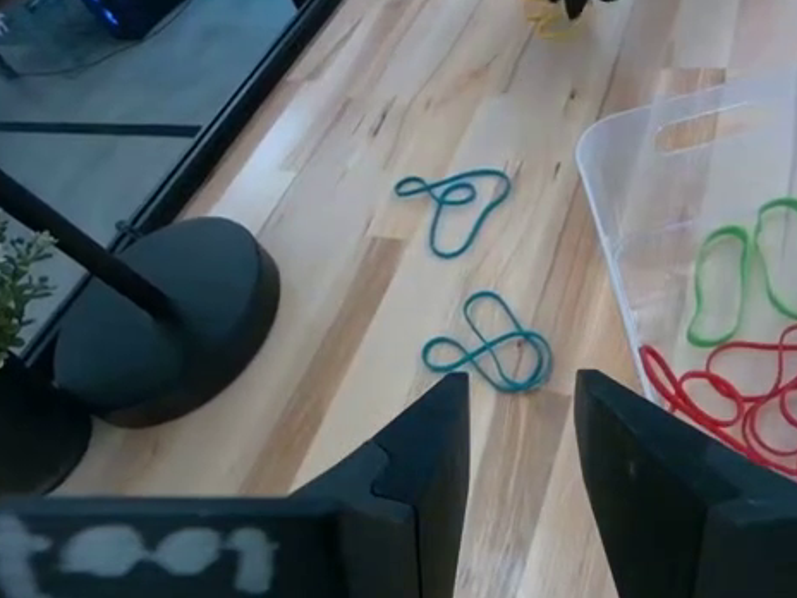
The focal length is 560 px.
(1) the 3d offset from hand to the bin at pixel (x=784, y=174) in hand frame
A) right 6.6 inches, then up 0.6 inches, then forward 9.0 inches B) left 6.6 inches, then up 0.6 inches, then forward 9.0 inches
Solution: A
